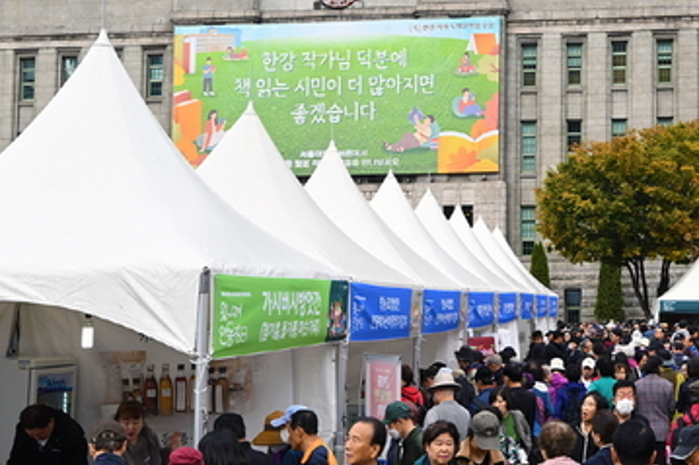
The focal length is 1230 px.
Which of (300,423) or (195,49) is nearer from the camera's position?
(300,423)

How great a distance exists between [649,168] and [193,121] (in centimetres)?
2356

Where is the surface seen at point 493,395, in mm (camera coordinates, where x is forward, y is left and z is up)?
(10974, -1283, -1457)

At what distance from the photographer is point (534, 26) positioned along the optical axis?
59479mm

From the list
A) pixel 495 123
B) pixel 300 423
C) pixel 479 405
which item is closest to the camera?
pixel 300 423

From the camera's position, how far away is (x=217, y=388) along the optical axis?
11095 mm

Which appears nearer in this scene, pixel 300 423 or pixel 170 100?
pixel 300 423

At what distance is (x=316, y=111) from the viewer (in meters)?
58.3

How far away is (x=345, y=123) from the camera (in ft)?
190

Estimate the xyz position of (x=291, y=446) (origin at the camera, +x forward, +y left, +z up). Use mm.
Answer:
(7969, 365, -1360)

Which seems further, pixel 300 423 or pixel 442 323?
pixel 442 323

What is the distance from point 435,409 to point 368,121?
49003mm

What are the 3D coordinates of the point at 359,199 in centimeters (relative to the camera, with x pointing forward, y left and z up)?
(1752, -14, 47)

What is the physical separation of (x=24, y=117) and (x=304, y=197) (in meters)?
53.4

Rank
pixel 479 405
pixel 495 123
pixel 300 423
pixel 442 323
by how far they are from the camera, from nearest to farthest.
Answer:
pixel 300 423 < pixel 479 405 < pixel 442 323 < pixel 495 123

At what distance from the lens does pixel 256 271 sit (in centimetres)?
942

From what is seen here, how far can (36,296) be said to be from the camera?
27.0ft

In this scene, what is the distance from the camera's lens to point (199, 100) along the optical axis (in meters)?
59.5

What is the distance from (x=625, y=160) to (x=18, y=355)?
3769 cm

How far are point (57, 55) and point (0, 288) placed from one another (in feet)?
189

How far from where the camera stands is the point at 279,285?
9544mm

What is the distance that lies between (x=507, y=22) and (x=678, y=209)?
17.7 meters

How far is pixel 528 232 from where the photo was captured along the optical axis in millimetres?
59181
